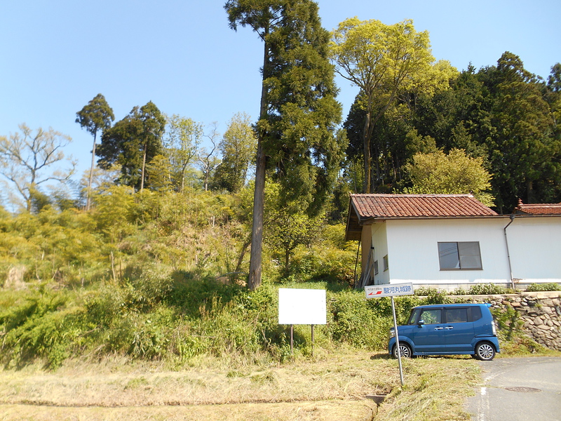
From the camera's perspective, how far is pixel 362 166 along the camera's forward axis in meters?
46.2

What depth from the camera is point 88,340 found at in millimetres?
13594

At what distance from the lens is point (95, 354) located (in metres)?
13.2

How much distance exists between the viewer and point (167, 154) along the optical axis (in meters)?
39.9

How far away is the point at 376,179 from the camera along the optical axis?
4138 cm

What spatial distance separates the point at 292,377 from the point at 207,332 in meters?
4.18

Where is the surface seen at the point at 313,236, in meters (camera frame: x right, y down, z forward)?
(2.01, 1.62, 24.56)

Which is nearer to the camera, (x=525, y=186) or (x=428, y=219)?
(x=428, y=219)

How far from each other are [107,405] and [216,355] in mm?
4300

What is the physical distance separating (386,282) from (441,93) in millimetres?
26317

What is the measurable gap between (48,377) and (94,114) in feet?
119

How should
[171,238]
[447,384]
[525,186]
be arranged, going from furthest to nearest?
[525,186], [171,238], [447,384]

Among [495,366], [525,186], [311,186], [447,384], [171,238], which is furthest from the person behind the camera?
[525,186]

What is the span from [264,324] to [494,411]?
842 centimetres

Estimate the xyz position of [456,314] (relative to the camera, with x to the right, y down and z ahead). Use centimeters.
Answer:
(548, 323, 1237)

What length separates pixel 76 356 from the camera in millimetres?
13398

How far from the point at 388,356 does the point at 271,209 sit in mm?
12627

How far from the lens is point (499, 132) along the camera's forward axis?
35156mm

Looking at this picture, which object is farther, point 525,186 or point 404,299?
point 525,186

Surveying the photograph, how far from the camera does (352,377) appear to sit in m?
10.2

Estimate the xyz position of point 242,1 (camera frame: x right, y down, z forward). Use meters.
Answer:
(-1.60, -8.89, 16.97)

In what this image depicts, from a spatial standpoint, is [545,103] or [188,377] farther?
[545,103]

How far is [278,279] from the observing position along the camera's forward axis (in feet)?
73.5
